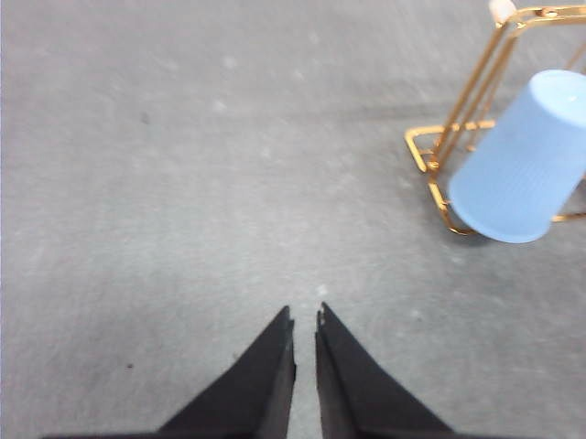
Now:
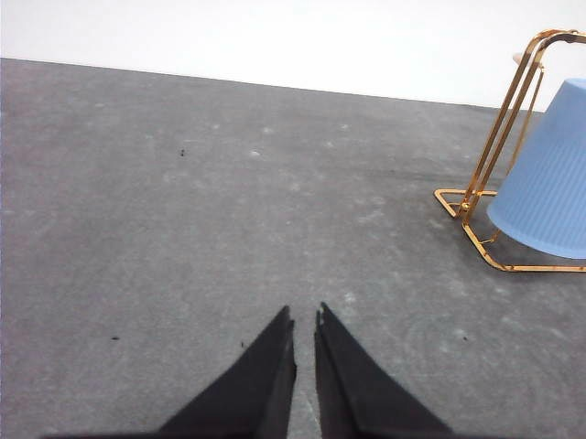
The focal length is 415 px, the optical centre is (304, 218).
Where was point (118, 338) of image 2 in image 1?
[133, 366]
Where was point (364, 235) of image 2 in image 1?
[336, 210]
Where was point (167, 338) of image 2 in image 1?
[172, 360]
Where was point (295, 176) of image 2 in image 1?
[265, 135]
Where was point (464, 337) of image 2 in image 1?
[419, 318]
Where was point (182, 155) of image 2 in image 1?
[146, 121]
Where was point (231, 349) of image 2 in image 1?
[226, 363]
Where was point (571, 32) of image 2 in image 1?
[549, 14]
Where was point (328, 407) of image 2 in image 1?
on the gripper
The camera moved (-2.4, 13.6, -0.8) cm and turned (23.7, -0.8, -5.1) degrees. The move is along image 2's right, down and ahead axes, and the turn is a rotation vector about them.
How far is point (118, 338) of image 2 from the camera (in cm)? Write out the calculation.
In image 1: (133, 366)
Lens distortion: small
Without the rotation = (133, 366) rotated by (-23.7, 0.8, 5.1) degrees = (68, 584)
Parallax in y = 584 - 338 = 246 px
Pixels from centre = 584 - 218 = 366 px
Depth = (focal length × move down - pixels from centre × move ahead) / parallax = (415 × 13.6 - 366 × (-0.8)) / 246 = (5644 - (-292.8)) / 246 = 5936.8 / 246 = 24.1 cm
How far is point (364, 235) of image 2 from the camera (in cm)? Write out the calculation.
In image 1: (336, 210)
Lens distortion: small
Without the rotation = (336, 210) rotated by (-23.7, 0.8, 5.1) degrees = (337, 394)
Parallax in y = 394 - 235 = 159 px
Pixels from centre = 394 - 218 = 176 px
Depth = (focal length × move down - pixels from centre × move ahead) / parallax = (415 × 13.6 - 176 × (-0.8)) / 159 = (5644 - (-140.8)) / 159 = 5784.8 / 159 = 36.4 cm
